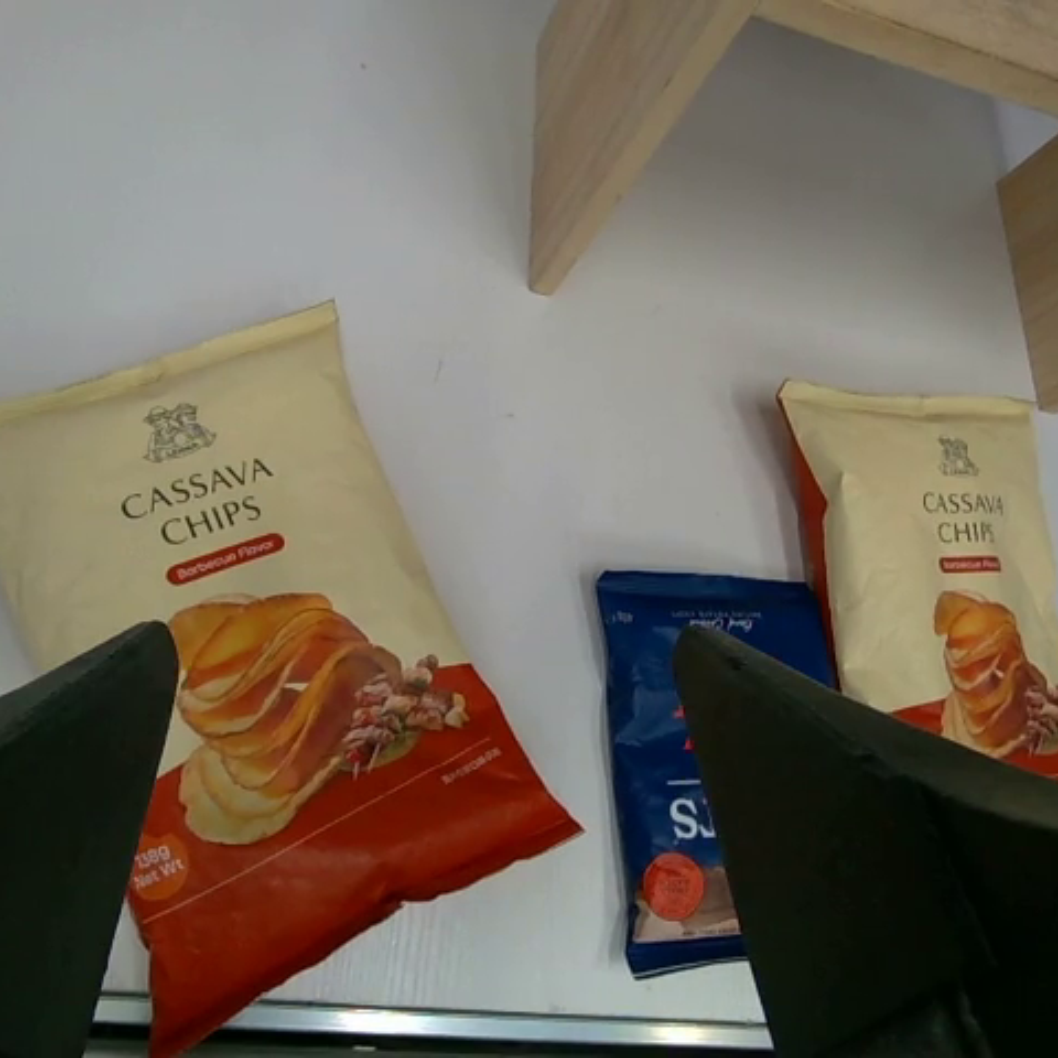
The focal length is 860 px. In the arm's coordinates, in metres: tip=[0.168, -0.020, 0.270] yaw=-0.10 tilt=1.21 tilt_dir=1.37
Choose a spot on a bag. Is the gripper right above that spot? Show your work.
Bag: at (347, 776)
Where the gripper would land: (291, 752)
Offset right in the image: about 0.024 m
Offset up in the image: about -0.009 m
Image right, in the arm's axes = (cos(yaw), sin(yaw)) = (cos(-0.10), sin(-0.10)) = (0.995, -0.100)
Image up, in the arm's axes = (-sin(yaw), cos(yaw)) = (0.100, 0.995)
Move = offset right * image right + offset up * image up = 0.024 * (0.995, -0.100) + (-0.009) * (0.100, 0.995) = (0.023, -0.011) m
Target = tip + move = (0.168, -0.020) + (0.023, -0.011) = (0.191, -0.031) m
Distance to move = sqrt(0.023^2 + (-0.011)^2) = 0.025 m
Lined up (within 0.02 m)? 0.025 >= 0.02, so no
